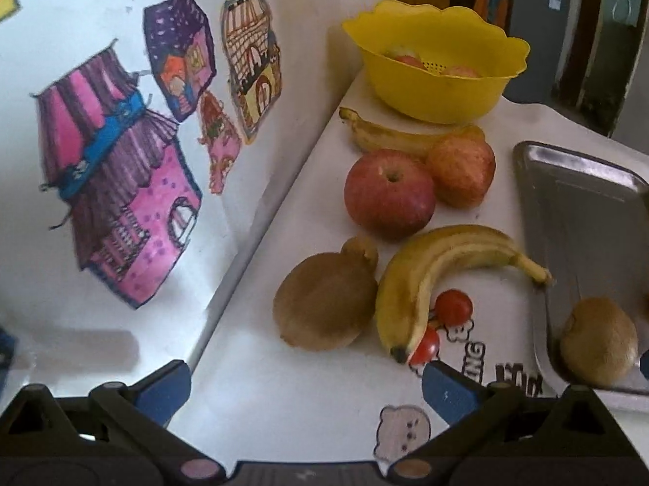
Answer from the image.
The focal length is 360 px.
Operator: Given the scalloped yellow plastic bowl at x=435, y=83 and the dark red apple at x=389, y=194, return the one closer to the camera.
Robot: dark red apple
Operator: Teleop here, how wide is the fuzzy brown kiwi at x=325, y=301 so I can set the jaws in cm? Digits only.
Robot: 6.6
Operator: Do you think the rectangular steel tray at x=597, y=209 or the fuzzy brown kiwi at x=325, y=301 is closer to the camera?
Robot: fuzzy brown kiwi
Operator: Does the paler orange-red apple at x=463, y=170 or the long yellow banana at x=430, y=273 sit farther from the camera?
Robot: paler orange-red apple
